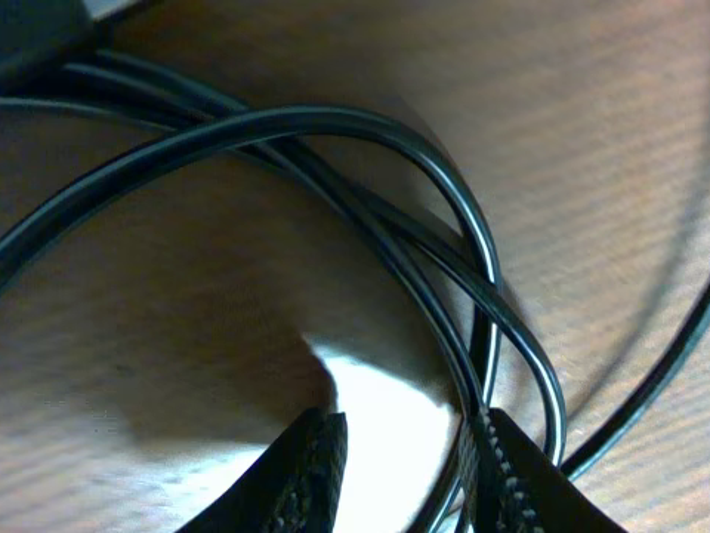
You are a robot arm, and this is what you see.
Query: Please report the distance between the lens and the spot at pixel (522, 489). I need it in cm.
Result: 6.3
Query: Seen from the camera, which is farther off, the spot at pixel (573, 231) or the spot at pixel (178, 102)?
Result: spot at pixel (573, 231)
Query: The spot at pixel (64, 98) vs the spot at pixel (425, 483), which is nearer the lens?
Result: spot at pixel (64, 98)
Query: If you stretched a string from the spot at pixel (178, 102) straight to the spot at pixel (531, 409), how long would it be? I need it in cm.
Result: 9.5
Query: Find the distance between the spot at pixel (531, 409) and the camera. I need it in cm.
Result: 10.8
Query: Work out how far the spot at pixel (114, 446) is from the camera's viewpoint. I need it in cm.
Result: 9.2
